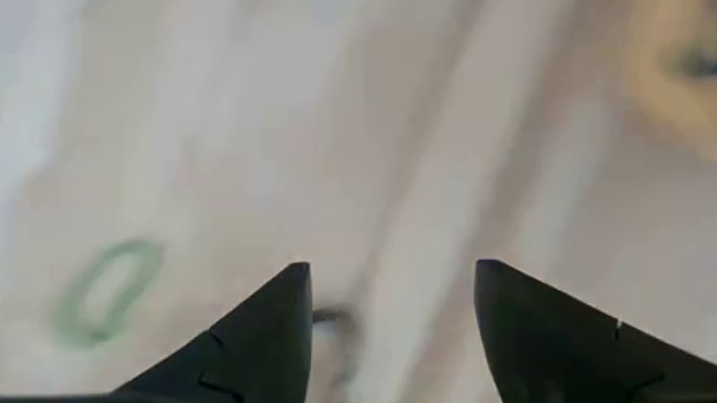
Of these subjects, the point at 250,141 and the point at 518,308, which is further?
the point at 250,141

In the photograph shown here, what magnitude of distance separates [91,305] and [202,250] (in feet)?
0.241

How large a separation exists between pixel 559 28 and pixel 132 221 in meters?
0.247

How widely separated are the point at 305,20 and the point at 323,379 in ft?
0.648

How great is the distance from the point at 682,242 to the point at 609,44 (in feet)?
0.371

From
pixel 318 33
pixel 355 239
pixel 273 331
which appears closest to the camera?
pixel 273 331

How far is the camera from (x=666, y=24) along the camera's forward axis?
0.260m

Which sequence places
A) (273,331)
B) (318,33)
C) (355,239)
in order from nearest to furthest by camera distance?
(273,331)
(318,33)
(355,239)

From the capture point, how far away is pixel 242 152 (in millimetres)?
276

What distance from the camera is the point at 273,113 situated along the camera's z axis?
10.69 inches

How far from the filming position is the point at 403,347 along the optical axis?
29.6 centimetres

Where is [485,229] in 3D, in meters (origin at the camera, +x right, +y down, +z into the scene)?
(0.068, 0.015, 0.283)

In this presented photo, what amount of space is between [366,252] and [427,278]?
36 mm

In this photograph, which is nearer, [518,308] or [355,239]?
[518,308]

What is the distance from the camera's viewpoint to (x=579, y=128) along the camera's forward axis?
0.272 m

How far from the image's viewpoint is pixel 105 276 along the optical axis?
0.947ft

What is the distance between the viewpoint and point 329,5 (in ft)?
0.856

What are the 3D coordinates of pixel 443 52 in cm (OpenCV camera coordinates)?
(4.3, -7.6, 26.5)

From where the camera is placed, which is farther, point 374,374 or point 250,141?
point 374,374

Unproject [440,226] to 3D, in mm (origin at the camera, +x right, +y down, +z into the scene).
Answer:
(44, 13, 283)

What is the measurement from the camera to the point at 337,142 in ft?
0.900

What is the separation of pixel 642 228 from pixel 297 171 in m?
0.186

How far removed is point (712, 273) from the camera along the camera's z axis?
0.940 ft
